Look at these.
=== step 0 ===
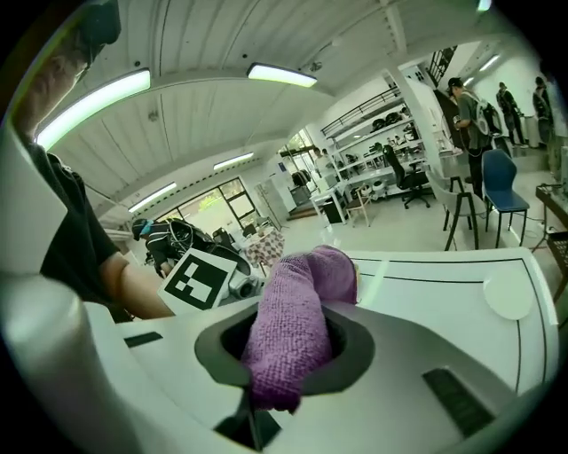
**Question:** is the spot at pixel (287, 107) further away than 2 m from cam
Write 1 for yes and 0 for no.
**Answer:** 1

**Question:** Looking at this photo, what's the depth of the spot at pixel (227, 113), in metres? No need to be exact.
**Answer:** approximately 2.1 m

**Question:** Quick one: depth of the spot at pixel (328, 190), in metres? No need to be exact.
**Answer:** approximately 2.9 m

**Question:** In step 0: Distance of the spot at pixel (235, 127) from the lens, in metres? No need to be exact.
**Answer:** approximately 2.8 m

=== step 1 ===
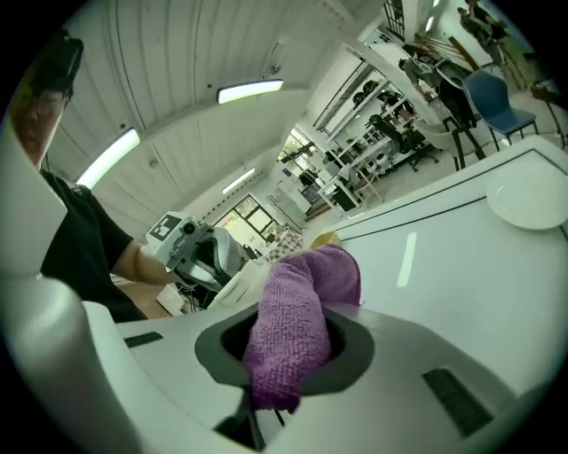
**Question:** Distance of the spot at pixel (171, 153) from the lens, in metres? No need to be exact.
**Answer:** approximately 1.8 m

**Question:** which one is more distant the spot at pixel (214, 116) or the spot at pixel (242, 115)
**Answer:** the spot at pixel (242, 115)

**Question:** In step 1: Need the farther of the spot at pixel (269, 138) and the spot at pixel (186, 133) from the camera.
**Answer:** the spot at pixel (269, 138)

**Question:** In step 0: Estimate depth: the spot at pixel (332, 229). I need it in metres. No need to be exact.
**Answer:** approximately 3.2 m

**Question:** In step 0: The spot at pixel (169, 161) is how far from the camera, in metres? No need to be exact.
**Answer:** approximately 2.4 m

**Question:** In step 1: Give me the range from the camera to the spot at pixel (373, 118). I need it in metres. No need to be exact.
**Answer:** approximately 1.8 m

